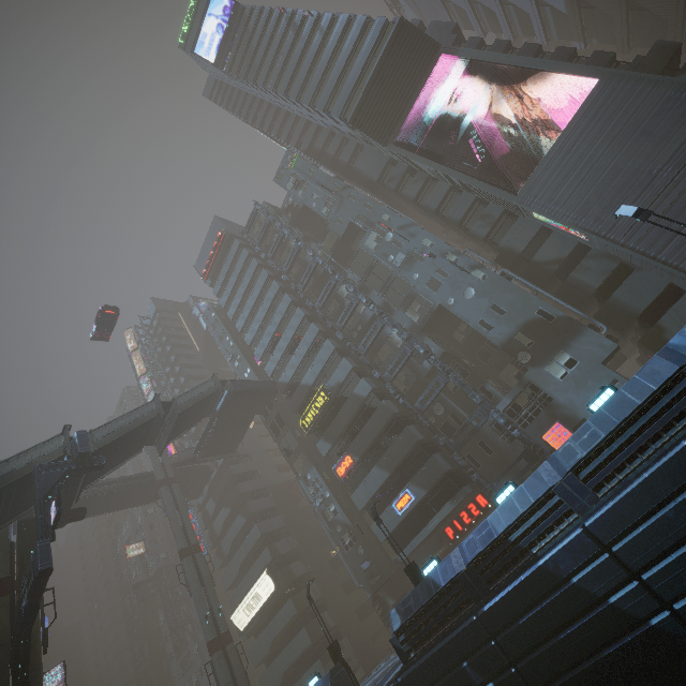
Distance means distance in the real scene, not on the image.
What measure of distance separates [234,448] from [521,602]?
1448 inches

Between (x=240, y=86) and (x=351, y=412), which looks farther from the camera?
(x=240, y=86)

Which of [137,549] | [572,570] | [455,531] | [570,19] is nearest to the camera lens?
[572,570]

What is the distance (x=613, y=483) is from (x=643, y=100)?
2346cm

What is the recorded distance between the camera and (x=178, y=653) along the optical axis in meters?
58.3

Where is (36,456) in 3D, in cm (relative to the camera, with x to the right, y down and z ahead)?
(-1936, 716, 2170)

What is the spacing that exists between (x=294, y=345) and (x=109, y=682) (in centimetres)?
9477

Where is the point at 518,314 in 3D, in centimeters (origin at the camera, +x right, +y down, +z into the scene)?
(1324, -215, 2592)

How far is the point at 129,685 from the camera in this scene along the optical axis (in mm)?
70750

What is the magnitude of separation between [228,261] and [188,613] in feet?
188

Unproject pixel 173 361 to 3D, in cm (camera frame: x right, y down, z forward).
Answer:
(-3125, 345, 6309)

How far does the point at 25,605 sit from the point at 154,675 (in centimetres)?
6278

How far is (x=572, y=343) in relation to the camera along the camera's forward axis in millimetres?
23469

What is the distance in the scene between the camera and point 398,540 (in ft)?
91.2

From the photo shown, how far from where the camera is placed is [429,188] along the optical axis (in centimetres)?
3428

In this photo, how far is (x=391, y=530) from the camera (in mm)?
27906

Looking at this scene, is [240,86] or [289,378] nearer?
[289,378]

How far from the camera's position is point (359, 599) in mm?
41562

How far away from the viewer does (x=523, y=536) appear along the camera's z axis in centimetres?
1389

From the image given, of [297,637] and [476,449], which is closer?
[476,449]

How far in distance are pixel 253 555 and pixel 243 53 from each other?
69035mm

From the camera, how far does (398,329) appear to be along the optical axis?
3078 cm

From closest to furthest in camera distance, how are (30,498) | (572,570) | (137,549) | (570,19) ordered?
(572,570) → (30,498) → (570,19) → (137,549)
